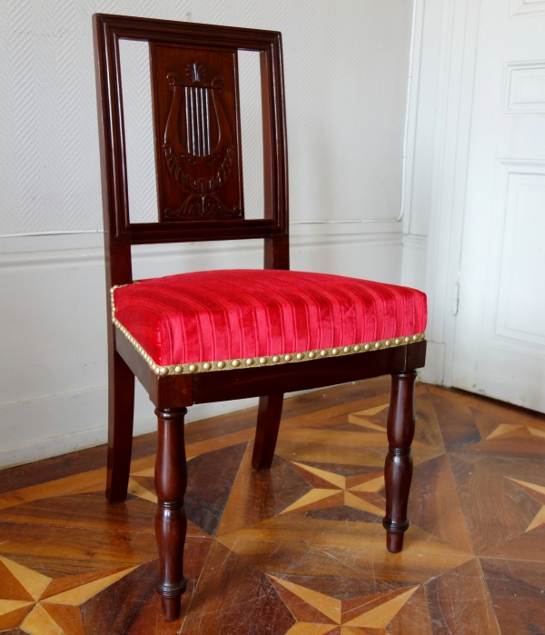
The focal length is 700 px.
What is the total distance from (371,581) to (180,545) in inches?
14.9

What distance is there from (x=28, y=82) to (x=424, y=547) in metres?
1.33

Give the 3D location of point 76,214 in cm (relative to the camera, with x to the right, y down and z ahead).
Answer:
(-48, -25, 174)

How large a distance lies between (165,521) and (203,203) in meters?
0.65

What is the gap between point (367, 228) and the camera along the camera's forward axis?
92.3 inches

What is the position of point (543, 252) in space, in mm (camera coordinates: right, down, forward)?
(798, -193, 2066)

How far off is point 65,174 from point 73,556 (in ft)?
2.92

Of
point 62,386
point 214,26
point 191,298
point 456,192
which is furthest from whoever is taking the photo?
point 456,192

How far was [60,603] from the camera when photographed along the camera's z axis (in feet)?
3.86

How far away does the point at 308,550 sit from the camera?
1.36 metres

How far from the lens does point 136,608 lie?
1170 millimetres

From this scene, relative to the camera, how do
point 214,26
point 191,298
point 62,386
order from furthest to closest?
1. point 62,386
2. point 214,26
3. point 191,298

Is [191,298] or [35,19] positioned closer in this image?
[191,298]

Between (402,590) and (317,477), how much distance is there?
47 cm

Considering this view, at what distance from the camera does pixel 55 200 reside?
1.70 m

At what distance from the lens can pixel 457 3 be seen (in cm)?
216

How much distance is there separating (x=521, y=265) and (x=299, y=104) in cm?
83

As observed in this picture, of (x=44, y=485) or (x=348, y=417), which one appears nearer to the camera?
(x=44, y=485)

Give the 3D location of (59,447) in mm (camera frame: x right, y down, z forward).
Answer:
(-541, 330, 1781)

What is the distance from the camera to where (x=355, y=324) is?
1160mm

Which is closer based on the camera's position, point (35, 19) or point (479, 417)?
point (35, 19)

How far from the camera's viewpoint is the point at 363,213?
233 centimetres

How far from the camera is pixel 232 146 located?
1.45 m
